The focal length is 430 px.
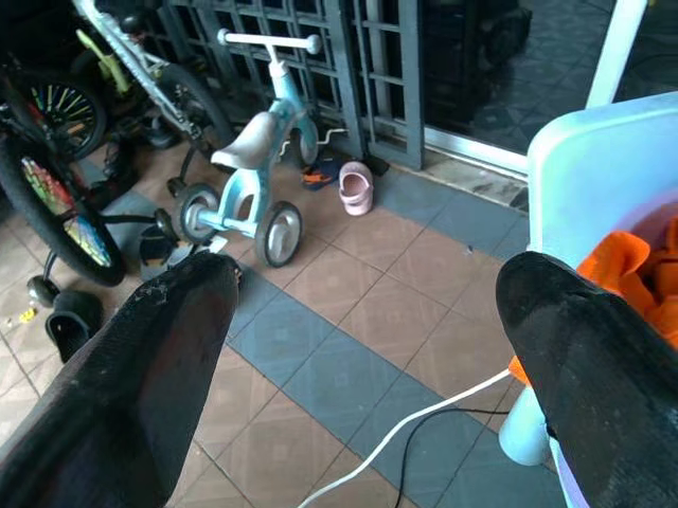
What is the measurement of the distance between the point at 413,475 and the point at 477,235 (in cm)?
59.4

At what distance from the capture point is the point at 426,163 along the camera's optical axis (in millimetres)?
1296

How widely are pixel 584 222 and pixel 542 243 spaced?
4.2 cm

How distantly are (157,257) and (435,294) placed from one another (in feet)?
2.557

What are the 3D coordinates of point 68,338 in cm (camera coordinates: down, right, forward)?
(21.4, -68.8, 107.4)

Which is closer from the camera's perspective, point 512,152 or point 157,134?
point 512,152

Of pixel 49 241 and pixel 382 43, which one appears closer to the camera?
pixel 49 241

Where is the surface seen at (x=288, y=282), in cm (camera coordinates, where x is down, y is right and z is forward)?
(7.6, -13.9, 112.0)

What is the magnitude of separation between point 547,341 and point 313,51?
1.092 metres

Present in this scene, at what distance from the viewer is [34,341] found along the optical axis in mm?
1142

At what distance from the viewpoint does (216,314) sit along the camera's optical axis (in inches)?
3.44

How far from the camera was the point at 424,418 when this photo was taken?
2.810 feet

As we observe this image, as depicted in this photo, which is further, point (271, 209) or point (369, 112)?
point (369, 112)

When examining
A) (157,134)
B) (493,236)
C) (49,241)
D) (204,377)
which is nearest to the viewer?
(204,377)

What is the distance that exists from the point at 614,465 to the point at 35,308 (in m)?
1.471

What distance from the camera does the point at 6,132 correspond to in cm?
104.3

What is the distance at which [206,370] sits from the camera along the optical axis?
0.271 feet

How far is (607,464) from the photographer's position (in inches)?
2.59

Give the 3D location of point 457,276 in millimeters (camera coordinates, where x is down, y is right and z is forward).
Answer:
(58, 278, 1042)

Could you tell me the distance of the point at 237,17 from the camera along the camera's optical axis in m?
1.303

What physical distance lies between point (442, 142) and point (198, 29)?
36.05 inches

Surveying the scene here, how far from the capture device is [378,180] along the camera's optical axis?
1.296 metres

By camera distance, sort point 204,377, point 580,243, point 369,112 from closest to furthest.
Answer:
point 204,377
point 580,243
point 369,112
